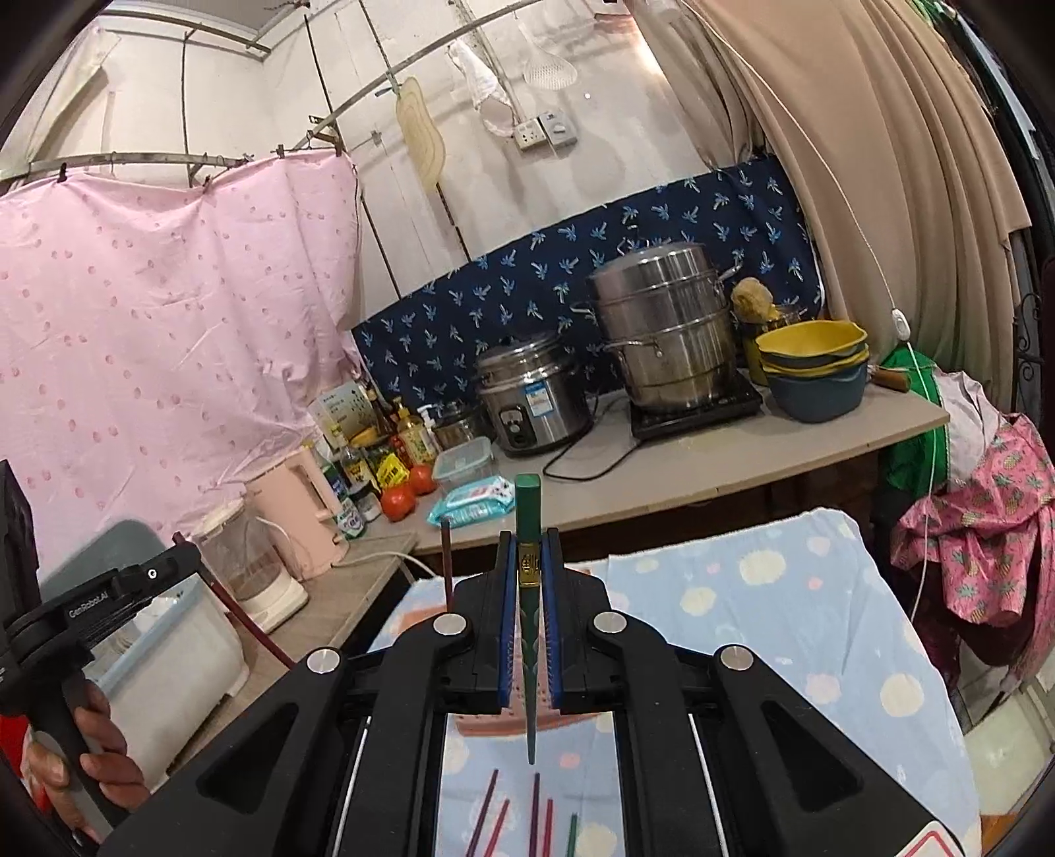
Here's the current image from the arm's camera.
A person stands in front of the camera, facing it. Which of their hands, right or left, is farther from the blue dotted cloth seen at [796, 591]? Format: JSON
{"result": "right"}
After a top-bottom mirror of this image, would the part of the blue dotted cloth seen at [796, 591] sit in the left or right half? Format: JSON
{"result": "right"}
